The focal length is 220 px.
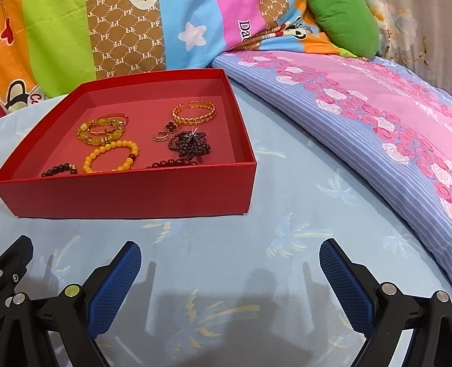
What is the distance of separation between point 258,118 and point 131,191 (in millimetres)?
203

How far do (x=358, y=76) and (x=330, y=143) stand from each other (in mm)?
312

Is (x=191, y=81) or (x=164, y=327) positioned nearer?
(x=164, y=327)

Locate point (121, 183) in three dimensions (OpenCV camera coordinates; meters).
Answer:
(-0.068, 0.000, 0.133)

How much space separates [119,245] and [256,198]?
0.116 metres

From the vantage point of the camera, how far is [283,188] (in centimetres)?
19.4

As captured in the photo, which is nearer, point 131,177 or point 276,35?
point 131,177

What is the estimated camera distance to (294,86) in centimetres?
29.0

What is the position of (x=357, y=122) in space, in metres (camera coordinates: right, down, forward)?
(0.159, -0.073, 0.227)

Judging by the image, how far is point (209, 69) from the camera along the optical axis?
306 mm

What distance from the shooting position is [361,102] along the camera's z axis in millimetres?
277

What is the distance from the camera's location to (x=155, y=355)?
0.308 ft

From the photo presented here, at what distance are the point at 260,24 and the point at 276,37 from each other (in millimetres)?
67

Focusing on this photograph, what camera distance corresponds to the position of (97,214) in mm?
155

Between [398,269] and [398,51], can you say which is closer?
[398,269]

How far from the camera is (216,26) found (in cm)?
37.8

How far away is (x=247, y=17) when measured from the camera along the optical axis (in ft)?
1.333
